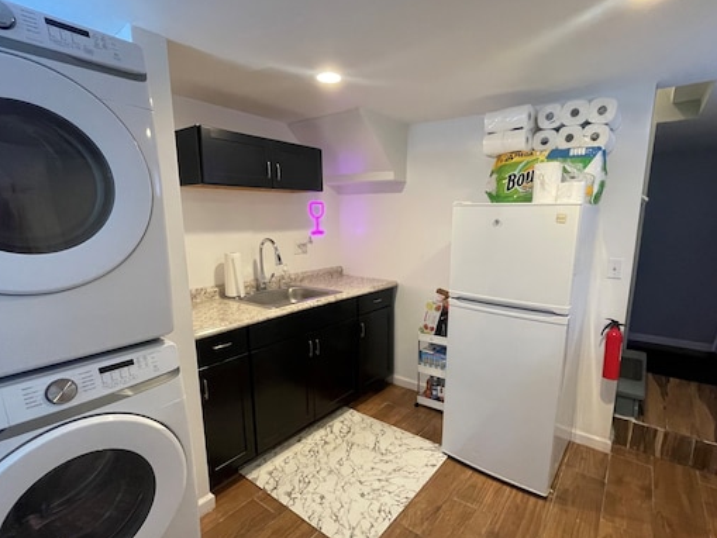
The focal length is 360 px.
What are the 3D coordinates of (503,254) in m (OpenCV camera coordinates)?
(0.75, -0.07, 1.84)

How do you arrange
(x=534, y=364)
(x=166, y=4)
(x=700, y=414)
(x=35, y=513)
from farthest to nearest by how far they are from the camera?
(x=700, y=414) → (x=534, y=364) → (x=166, y=4) → (x=35, y=513)

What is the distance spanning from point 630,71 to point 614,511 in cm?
217

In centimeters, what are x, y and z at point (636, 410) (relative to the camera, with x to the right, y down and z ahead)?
(178, 91, 220)

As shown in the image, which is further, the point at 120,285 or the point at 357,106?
the point at 357,106

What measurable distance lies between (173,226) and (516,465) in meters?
2.08

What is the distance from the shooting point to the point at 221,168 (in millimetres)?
2107

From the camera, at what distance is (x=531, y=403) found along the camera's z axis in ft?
5.99

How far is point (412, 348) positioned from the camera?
303cm

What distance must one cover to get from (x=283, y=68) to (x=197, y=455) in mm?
1899

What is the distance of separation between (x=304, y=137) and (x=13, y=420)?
245cm

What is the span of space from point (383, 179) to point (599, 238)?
4.90 ft

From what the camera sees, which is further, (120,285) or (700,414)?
(700,414)

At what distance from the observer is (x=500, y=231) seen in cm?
184

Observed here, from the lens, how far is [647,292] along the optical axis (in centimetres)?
395

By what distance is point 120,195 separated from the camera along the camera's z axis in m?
1.07

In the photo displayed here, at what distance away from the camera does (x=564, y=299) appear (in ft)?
5.57

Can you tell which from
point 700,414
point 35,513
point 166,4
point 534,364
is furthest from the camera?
point 700,414

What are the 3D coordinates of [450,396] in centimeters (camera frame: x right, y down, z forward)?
(56, 77, 212)

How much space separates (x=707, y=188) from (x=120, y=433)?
5.08m

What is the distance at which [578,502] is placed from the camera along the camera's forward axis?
1801 mm

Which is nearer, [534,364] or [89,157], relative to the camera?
[89,157]

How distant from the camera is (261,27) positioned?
1427 millimetres
